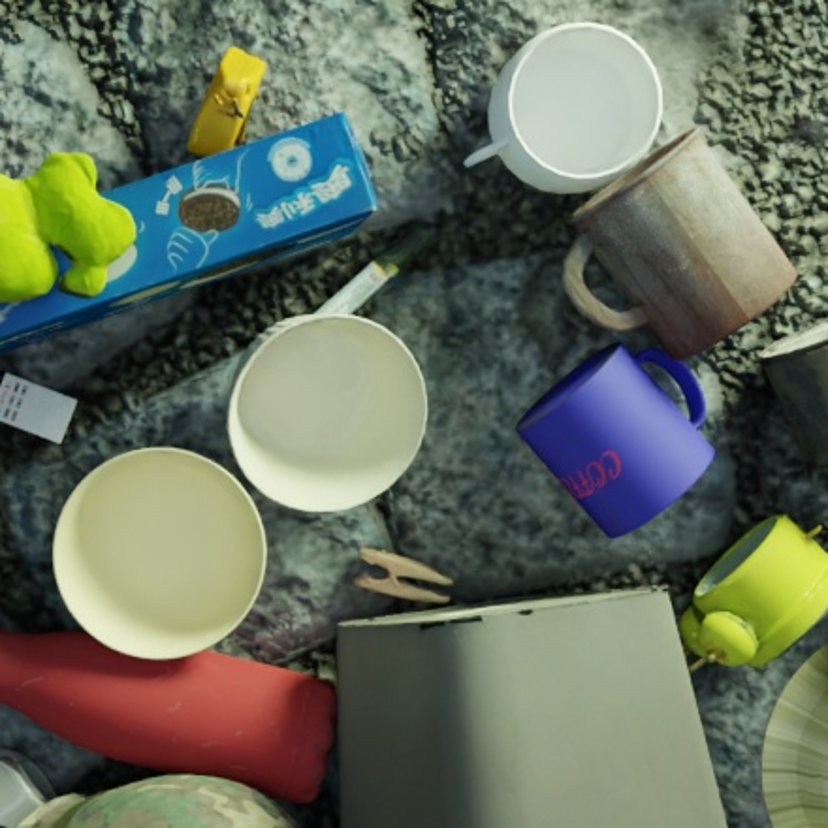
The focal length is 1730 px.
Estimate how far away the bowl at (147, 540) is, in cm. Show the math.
Endpoints: (52, 554), (267, 554)
True size ≈ 12.4 cm
Apparent size = 267 - 52 = 215 px
Depth = focal length · true size / apparent size = 1730 · 12.4 / 215 = 99.8 cm
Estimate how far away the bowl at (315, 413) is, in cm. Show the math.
Endpoints: (228, 413), (428, 413)
True size ≈ 11.5 cm
Apparent size = 428 - 228 = 200 px
Depth = focal length · true size / apparent size = 1730 · 11.5 / 200 = 99.5 cm
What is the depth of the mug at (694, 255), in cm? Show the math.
Endpoints: (582, 315), (748, 202)
True size ≈ 11.5 cm
Apparent size = √((748 - 582)² + (315 - 202)²) = 201 px
Depth = focal length · true size / apparent size = 1730 · 11.5 / 201 = 99.0 cm
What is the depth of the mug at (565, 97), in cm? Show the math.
Endpoints: (487, 111), (664, 110)
True size ≈ 10.3 cm
Apparent size = √((664 - 487)² + (111 - 110)²) = 177 px
Depth = focal length · true size / apparent size = 1730 · 10.3 / 177 = 100.7 cm
